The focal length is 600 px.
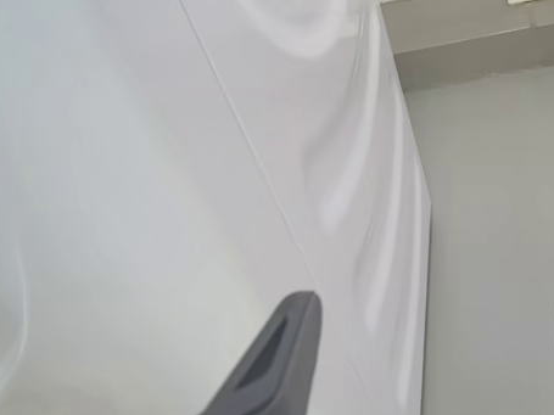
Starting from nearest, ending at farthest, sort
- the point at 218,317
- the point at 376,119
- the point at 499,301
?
the point at 218,317 → the point at 376,119 → the point at 499,301

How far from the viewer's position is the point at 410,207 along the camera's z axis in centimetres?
62.2

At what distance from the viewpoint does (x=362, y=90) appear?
494mm

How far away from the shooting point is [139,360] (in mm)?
310

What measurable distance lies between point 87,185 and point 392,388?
28.6 cm

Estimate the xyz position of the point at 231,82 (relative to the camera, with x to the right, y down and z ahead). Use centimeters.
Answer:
(-1.8, -5.2, 26.9)

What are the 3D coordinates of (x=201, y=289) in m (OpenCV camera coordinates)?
(-0.031, 0.035, 0.267)

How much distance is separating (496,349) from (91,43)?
48.1cm

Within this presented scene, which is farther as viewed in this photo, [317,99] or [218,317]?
[317,99]

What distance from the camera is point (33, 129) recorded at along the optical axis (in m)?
0.232

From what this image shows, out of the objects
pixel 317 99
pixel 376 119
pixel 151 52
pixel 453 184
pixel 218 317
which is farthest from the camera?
pixel 453 184

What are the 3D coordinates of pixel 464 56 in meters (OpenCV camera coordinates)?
(0.314, -0.259, 0.999)

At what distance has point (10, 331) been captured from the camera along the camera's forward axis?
335 mm

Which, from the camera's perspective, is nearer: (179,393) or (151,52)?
(151,52)

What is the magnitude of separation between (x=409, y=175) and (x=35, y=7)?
0.498 m

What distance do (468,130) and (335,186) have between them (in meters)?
0.583

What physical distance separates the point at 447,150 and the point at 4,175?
0.720m

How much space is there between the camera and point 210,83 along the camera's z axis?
251mm

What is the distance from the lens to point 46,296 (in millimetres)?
291

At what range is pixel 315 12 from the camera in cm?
40.4

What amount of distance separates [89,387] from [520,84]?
0.845 meters

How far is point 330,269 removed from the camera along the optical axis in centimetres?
34.8

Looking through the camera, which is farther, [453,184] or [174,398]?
[453,184]
